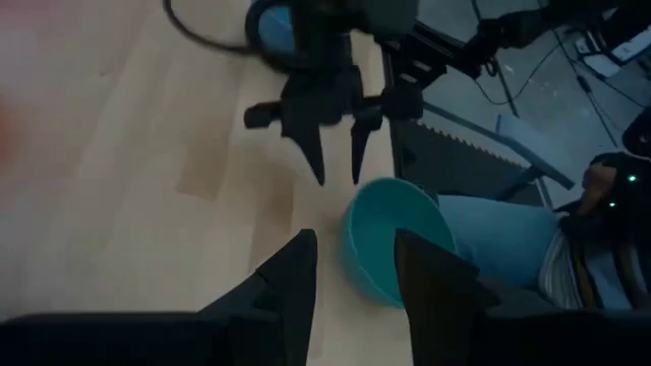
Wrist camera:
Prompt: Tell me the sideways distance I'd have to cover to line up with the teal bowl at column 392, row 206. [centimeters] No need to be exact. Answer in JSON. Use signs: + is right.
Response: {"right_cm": 7}

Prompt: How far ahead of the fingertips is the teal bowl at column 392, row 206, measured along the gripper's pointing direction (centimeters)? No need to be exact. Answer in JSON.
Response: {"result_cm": 29}

